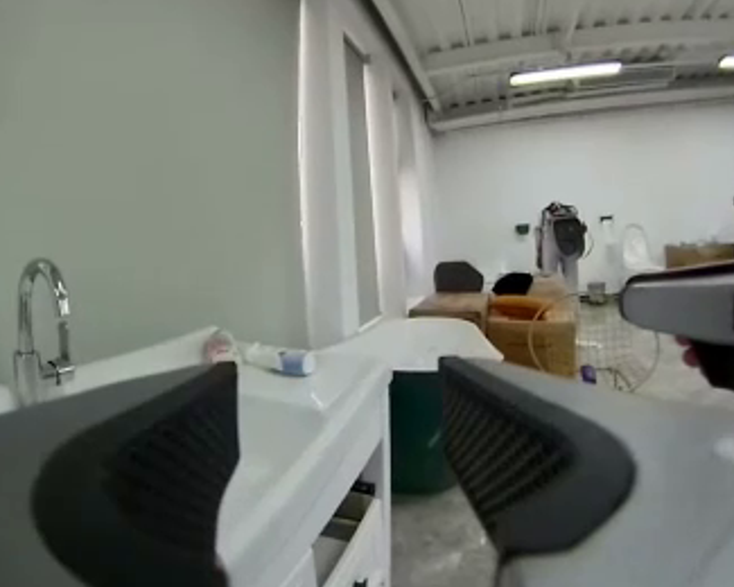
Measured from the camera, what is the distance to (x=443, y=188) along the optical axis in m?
4.499

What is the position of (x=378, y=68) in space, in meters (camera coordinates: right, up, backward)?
(0.122, 1.829, -2.375)

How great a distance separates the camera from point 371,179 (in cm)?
249.5

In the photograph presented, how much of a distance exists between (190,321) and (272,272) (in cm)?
47.4

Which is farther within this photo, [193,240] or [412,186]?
[412,186]

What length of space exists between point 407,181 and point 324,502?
10.637 feet

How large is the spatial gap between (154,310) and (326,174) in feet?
3.439

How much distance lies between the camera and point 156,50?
27.93 inches

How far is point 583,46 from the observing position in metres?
2.338

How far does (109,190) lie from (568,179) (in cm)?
481.4

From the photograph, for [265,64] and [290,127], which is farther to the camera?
[290,127]

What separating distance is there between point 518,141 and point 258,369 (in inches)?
179.86

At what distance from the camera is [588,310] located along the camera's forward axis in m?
3.768

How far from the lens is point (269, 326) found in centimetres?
139.5

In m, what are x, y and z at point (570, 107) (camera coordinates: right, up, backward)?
(2.655, 2.193, -3.531)

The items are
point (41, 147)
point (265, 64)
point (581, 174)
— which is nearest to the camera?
point (41, 147)

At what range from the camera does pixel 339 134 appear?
5.235 ft

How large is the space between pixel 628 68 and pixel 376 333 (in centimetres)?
408.2

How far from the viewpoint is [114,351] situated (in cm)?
74.3

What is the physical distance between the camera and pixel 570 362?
6.761ft

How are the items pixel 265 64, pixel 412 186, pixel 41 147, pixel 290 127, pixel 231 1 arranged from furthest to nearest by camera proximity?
pixel 412 186 → pixel 290 127 → pixel 265 64 → pixel 231 1 → pixel 41 147

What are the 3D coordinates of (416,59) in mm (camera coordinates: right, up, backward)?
(509, 2133, -2635)

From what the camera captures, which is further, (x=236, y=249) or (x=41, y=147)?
(x=236, y=249)
